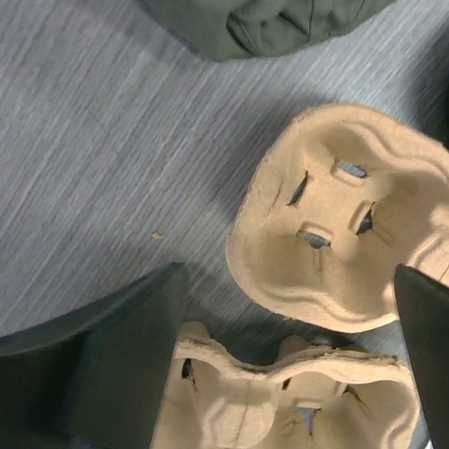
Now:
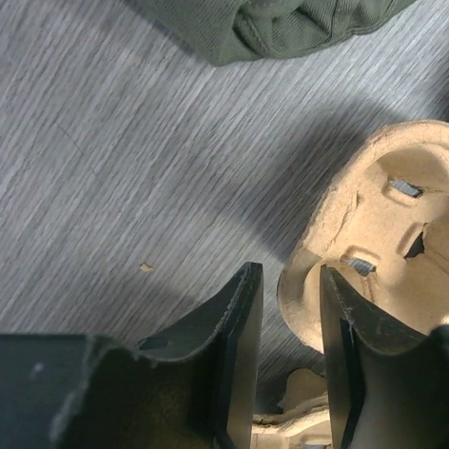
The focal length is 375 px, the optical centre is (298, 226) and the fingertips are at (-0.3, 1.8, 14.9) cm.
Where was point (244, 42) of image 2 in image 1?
[238, 42]
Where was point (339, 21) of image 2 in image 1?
[316, 25]
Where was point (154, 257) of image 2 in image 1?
[164, 226]
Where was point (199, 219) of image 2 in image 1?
[202, 194]
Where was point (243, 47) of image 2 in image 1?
[238, 46]
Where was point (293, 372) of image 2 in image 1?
[286, 337]
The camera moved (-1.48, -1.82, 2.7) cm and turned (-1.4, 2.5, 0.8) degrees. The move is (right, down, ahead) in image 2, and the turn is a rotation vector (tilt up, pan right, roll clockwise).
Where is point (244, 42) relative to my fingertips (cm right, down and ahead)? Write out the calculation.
Same point in image 1: (238, 42)
Lens distortion: small
Corrected for the turn = (238, 42) rotated by (1.4, -2.5, -0.8) degrees = (218, 30)
Parallax in x = 218 - 244 = -26 px
Pixels from centre = 218 - 298 = -80 px
Depth = (focal length * move right - pixels from centre * move ahead) / parallax = (375 * (-1.48) - (-80) * 2.7) / (-26) = (-555 - (-216)) / (-26) = -339 / (-26) = 13.0 cm
Right of the camera = (x - centre x) * depth / focal length = (244 - 298) * 13.0 / 375 = -1.9 cm
Down from the camera = (y - centre y) * depth / focal length = (42 - 226) * 13.0 / 375 = -6.4 cm
Offset = (right, down, depth) - fingertips = (-1.9, -6.4, 13.0) - (-0.3, 1.8, 14.9) = (-1.6, -8.2, -1.9) cm
If I closed now, would that point be between the fingertips? no
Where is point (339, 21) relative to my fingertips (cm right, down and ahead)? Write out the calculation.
Same point in image 1: (316, 25)
Lens distortion: small
Corrected for the turn = (316, 25) rotated by (1.4, -2.5, -0.8) degrees = (297, 13)
Parallax in x = 297 - 339 = -42 px
Pixels from centre = 297 - 298 = -1 px
Depth = (focal length * move right - pixels from centre * move ahead) / parallax = (375 * (-1.48) - (-1) * 2.7) / (-42) = (-555 - (-2.7)) / (-42) = -552.3 / (-42) = 13.1 cm
Right of the camera = (x - centre x) * depth / focal length = (339 - 298) * 13.1 / 375 = 1.4 cm
Down from the camera = (y - centre y) * depth / focal length = (21 - 226) * 13.1 / 375 = -7.2 cm
Offset = (right, down, depth) - fingertips = (1.4, -7.2, 13.1) - (-0.3, 1.8, 14.9) = (1.7, -9.0, -1.8) cm
If I closed now, would that point be between the fingertips? no
